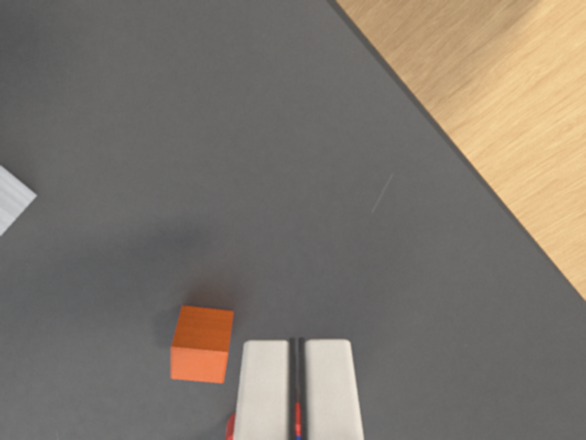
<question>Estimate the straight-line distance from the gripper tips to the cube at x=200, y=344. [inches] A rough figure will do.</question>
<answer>The cube at x=200, y=344 sits 5 inches from the gripper's fingertips.</answer>
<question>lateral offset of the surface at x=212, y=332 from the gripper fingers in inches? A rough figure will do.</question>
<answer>Seen from the wrist camera, the surface at x=212, y=332 is offset from the fingertips by 2 inches to the left.</answer>
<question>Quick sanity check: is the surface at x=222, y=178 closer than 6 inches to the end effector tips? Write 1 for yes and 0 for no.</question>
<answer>1</answer>
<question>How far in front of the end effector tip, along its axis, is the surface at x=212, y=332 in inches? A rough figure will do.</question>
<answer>Only counting the approach direction, the surface at x=212, y=332 is forward of the fingertip plane by 3 inches.</answer>
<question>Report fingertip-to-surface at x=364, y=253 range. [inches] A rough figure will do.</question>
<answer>From the end effector fingertips to the surface at x=364, y=253 it is 4 inches.</answer>
